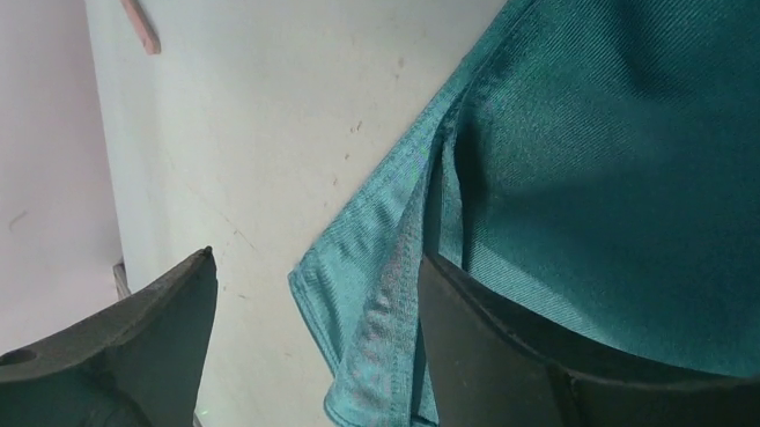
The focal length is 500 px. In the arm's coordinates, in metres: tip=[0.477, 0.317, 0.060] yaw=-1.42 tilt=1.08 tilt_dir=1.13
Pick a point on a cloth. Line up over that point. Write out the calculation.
Cloth: pixel (597, 156)
Going straight down, the gripper lands at: (408, 228)
Error right in the picture ≈ 0.054 m
Error up in the picture ≈ 0.037 m
Picture right, in the arm's axes = (cos(yaw), sin(yaw)) = (cos(-1.42), sin(-1.42)) = (0.150, -0.989)
Picture up, in the arm's axes = (-sin(yaw), cos(yaw)) = (0.989, 0.150)
Move = error right × picture right + error up × picture up = 0.054 × (0.150, -0.989) + 0.037 × (0.989, 0.150) = (0.045, -0.048) m
Goal = tip + move = (0.477, 0.317) + (0.045, -0.048) = (0.522, 0.269) m
Distance to move = √(0.045² + (-0.048)²) = 0.066 m
Lined up to begin with (within 0.02 m)? 0.066 ≥ 0.02, so no
